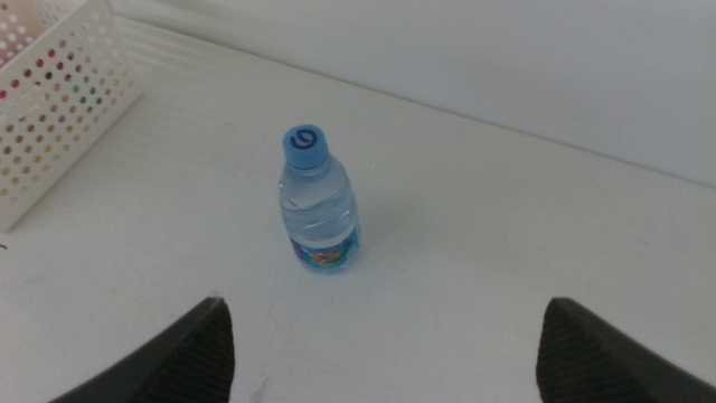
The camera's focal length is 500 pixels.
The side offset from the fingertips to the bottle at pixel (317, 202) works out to 38 millimetres left.
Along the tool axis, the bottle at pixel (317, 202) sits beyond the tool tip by 269 millimetres.
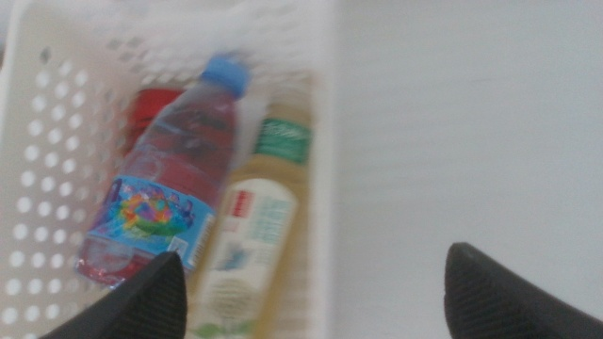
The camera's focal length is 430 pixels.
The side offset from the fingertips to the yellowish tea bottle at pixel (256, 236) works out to 32 millimetres left.
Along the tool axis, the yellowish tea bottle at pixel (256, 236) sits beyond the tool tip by 124 millimetres.
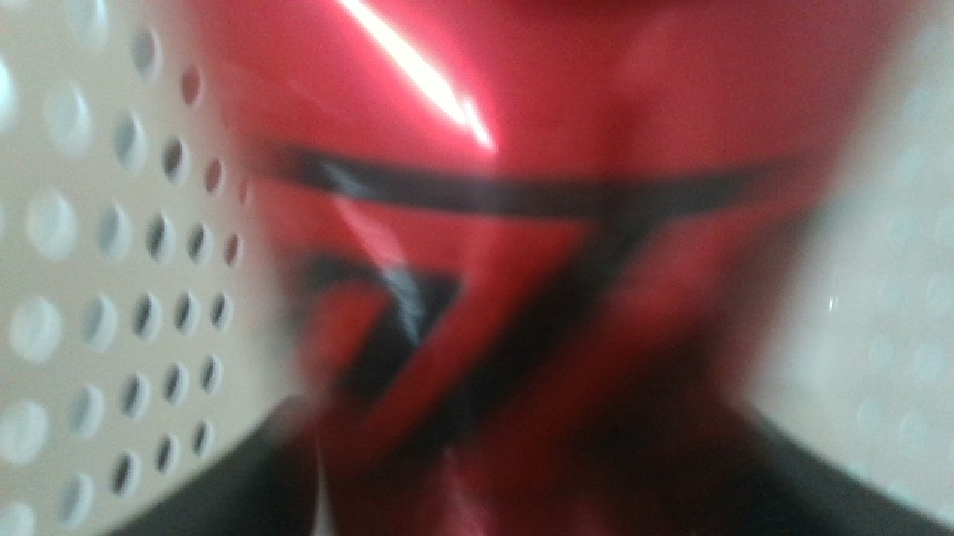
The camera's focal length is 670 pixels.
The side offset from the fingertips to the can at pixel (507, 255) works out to 3 millimetres right.
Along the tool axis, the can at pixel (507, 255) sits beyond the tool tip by 62 millimetres.
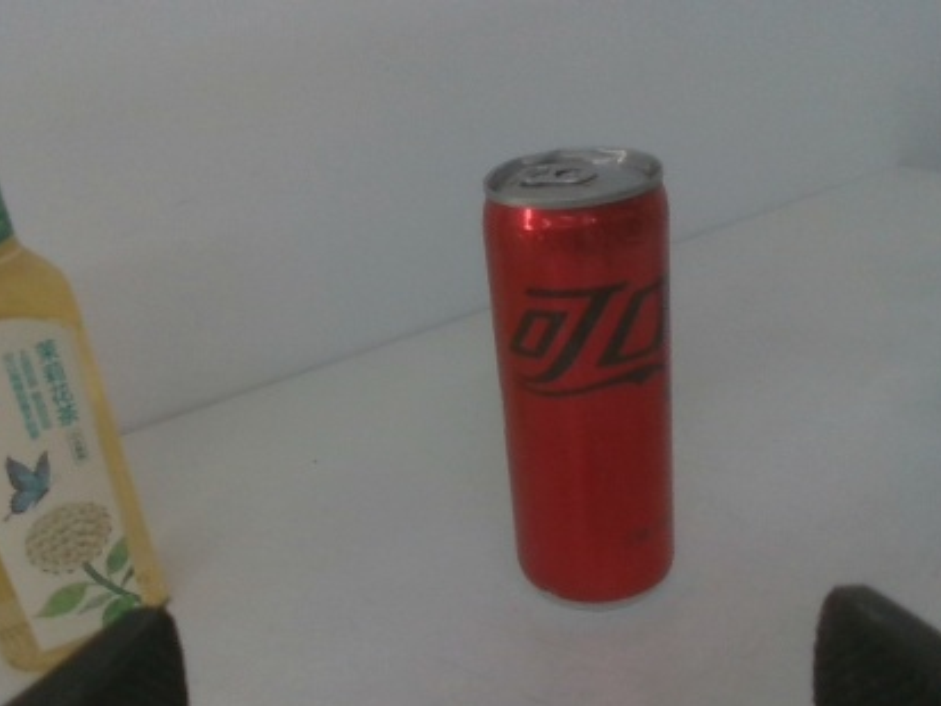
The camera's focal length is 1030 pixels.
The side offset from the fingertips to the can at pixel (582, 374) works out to 32 millimetres right.
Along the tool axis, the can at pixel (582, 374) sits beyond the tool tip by 190 millimetres.
